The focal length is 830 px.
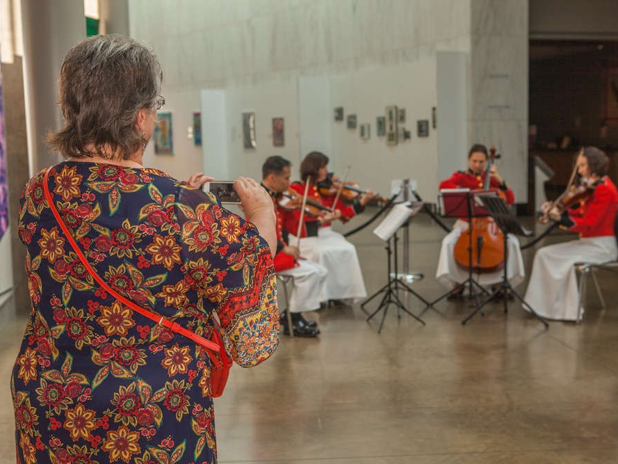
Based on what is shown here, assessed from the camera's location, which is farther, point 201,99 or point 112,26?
point 201,99

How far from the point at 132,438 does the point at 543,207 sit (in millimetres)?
5515

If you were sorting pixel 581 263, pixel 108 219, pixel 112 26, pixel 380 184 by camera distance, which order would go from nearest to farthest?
pixel 108 219
pixel 581 263
pixel 112 26
pixel 380 184

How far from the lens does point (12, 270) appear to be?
695 cm

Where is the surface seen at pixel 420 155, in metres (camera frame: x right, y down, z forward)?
(1.77, -1.21, 13.04)

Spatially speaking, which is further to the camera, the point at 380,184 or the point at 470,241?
the point at 380,184

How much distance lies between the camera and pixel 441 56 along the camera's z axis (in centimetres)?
1248

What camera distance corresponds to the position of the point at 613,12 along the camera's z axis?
1367 centimetres

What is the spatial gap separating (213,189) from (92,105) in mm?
452

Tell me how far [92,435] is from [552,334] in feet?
15.9

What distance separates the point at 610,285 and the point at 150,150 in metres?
12.2

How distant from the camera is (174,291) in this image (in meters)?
1.68

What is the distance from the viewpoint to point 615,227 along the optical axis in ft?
21.7

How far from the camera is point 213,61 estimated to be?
1749cm

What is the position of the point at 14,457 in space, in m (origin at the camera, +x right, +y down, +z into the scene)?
(-1.40, 1.07, 3.93)

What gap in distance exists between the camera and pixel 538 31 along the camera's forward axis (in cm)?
1345

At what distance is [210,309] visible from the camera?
5.83 feet

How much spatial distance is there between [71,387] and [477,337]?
4634 mm

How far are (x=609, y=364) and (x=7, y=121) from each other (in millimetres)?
5066

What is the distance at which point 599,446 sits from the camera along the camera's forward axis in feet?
12.6

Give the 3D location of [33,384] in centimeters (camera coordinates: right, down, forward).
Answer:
(-57, 32, 172)

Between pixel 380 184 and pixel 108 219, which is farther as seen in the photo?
pixel 380 184

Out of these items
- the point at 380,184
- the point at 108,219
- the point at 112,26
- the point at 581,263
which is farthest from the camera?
the point at 380,184
